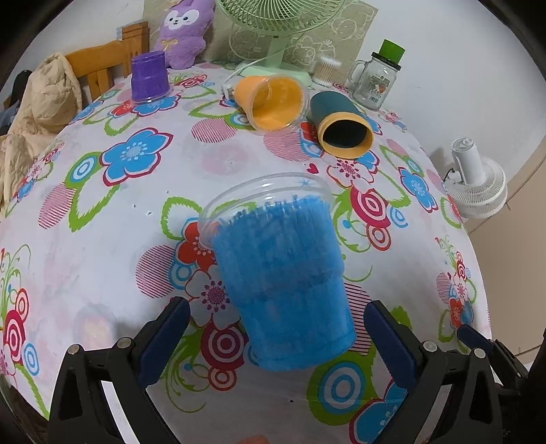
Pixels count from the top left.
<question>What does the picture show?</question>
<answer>A round table with a floral cloth holds several colored cups, a small jar and a fan, with dark gripper fingers reaching in around a blue cup.</answer>
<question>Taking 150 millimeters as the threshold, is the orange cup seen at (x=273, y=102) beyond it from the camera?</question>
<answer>yes</answer>
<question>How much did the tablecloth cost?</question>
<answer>The photo doesn't show what the tablecloth cost, so I can't tell.</answer>
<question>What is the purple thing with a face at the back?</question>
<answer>A plush toy</answer>
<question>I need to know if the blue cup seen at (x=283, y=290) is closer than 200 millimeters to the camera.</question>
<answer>yes</answer>
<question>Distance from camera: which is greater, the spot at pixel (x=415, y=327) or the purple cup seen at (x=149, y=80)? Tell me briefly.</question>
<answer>The purple cup seen at (x=149, y=80) is more distant.</answer>
